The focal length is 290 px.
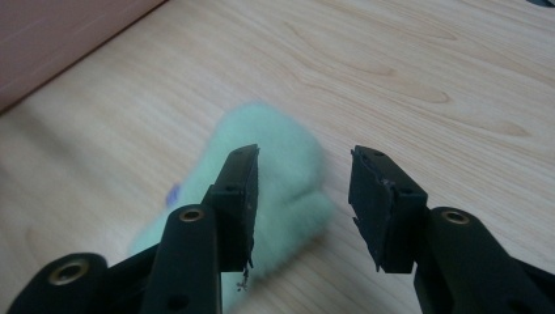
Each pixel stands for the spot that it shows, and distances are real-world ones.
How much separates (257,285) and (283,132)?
81 mm

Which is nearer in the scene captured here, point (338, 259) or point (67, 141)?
point (338, 259)

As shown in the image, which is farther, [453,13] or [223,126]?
[453,13]

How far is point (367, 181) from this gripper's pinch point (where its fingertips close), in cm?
2.9

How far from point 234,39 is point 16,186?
17.7cm

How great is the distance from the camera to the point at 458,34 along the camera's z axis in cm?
22.5

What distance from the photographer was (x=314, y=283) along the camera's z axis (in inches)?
5.59

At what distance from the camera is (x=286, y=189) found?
13.5 cm

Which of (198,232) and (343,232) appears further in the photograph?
(343,232)

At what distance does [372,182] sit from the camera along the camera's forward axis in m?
0.09

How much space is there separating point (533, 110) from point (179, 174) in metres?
0.23

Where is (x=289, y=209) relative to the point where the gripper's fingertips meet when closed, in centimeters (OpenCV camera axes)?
(-0.3, 1.8, 1.9)

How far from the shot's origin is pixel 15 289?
14.1 centimetres

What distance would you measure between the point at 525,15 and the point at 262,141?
0.827 feet

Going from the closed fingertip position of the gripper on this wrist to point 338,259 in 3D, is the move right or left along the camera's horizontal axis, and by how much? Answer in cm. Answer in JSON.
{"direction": "right", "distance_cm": 2.3}

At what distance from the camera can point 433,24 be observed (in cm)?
23.2

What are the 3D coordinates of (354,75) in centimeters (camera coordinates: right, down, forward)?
(5.6, -5.9, 20.7)

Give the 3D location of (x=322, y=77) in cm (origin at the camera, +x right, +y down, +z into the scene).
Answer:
(3.3, -5.7, 20.7)

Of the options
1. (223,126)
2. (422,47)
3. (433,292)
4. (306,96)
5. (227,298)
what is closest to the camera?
(433,292)

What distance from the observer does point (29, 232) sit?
6.21 inches

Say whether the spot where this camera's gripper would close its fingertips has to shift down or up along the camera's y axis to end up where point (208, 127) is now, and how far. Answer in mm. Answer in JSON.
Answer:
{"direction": "up", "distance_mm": 26}

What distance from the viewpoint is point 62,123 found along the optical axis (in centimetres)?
19.3

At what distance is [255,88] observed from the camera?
20.3 centimetres

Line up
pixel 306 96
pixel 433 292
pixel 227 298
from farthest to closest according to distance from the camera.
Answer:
pixel 306 96 → pixel 227 298 → pixel 433 292

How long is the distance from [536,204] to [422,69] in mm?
110

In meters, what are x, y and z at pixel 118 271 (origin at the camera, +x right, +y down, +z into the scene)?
(-0.035, 0.025, 0.062)

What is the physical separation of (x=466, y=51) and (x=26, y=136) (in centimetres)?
32.1
